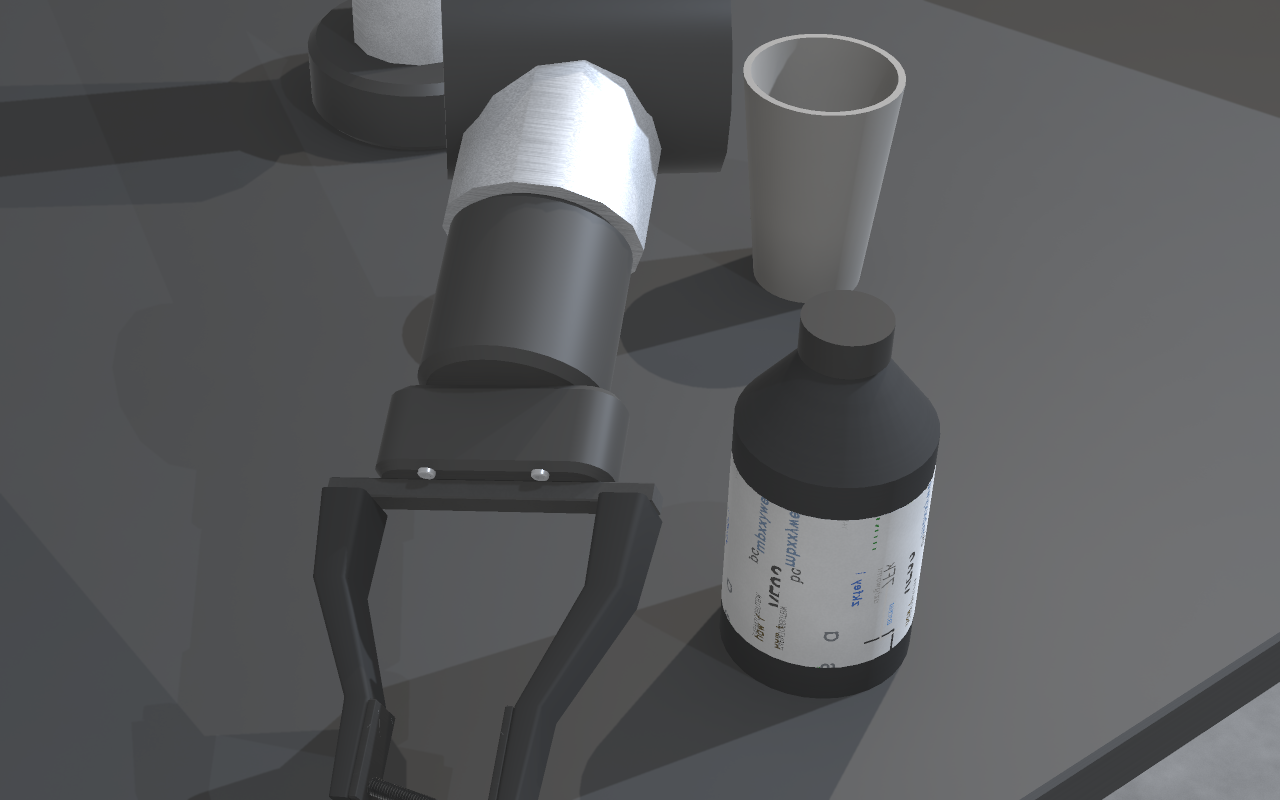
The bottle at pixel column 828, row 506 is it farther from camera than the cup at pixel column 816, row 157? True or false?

False

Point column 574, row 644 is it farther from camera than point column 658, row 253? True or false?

False

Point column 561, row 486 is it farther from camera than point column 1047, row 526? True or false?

False

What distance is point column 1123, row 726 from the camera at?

~72.7 cm

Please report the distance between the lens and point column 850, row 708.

~73.0 cm

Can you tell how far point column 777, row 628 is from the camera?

~71.8 cm

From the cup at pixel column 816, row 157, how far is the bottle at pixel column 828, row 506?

~22.3 cm

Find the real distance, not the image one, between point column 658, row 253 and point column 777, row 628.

~26.5 cm

